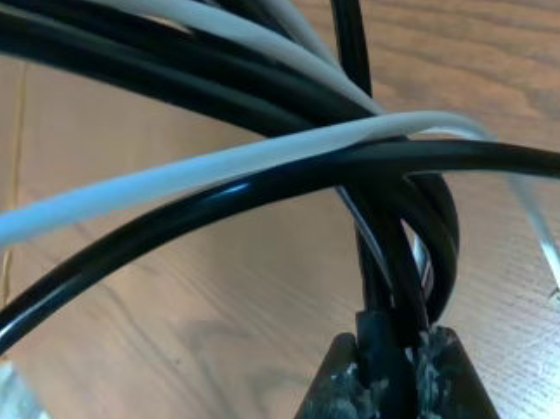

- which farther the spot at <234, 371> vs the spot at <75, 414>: the spot at <75, 414>
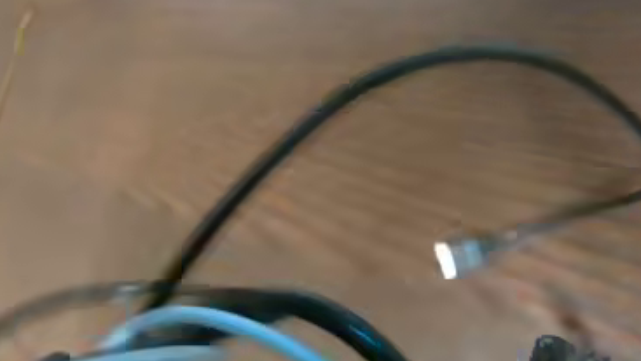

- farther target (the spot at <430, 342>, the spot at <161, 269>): the spot at <161, 269>
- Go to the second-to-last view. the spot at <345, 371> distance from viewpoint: 8.5 centimetres
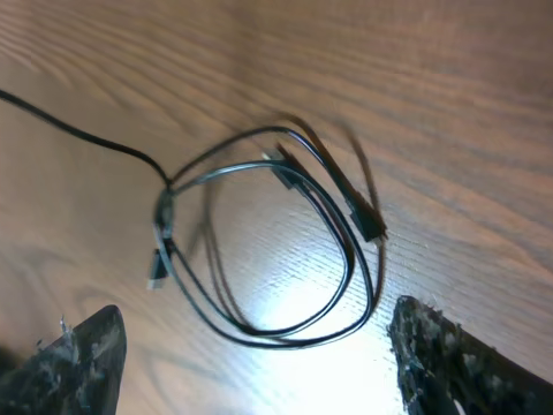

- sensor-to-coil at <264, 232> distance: 28.9 centimetres
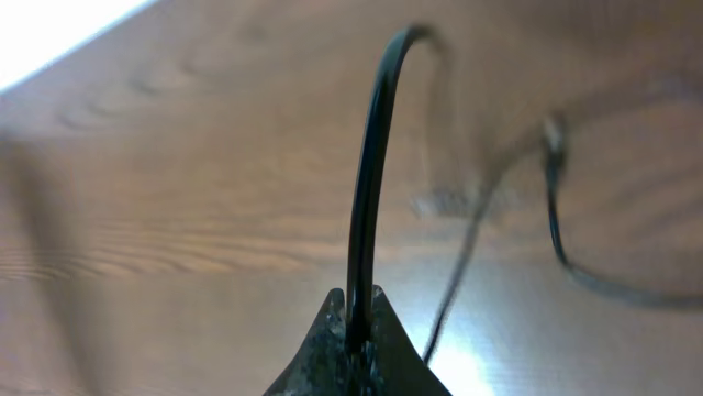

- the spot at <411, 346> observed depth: 7.0 centimetres
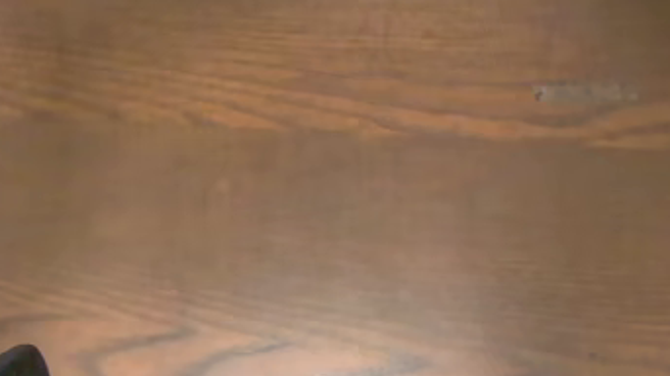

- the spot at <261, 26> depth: 59.2 centimetres
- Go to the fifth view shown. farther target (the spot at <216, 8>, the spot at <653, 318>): the spot at <216, 8>
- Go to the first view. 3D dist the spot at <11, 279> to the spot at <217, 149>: 55.7 centimetres
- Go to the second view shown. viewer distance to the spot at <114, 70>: 62.4 centimetres
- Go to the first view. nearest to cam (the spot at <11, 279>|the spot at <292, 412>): the spot at <292, 412>
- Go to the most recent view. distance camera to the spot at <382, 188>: 53.6 centimetres
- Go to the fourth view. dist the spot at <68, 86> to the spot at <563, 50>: 66.2 centimetres
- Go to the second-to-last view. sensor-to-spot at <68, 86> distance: 54.9 centimetres
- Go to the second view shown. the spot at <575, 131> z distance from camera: 30.3 centimetres
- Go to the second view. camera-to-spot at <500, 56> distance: 34.1 centimetres
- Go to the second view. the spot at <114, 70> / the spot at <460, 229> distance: 45.3 centimetres
